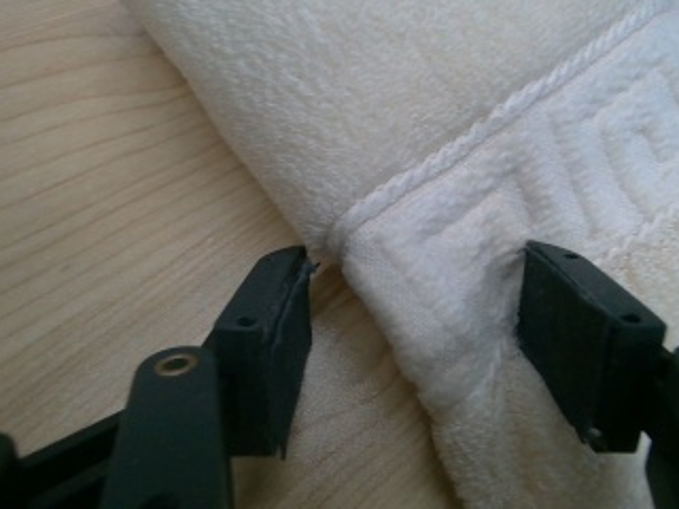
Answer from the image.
[request] What is the direct line distance between the point at x=465, y=348 and the point at x=529, y=117 (millimeters)?
[reply] ~62 mm
[request] Is it the case that the point at x=582, y=471 lies farther from the camera than the point at x=147, y=62? (yes/no)
[reply] no
[request] Which one is farther, camera-wise: the point at x=198, y=160 or the point at x=291, y=204?
[reply] The point at x=198, y=160 is more distant.
[request] Estimate depth: the point at x=465, y=348. (Unit: millimeters)
[reply] That's 88 mm.
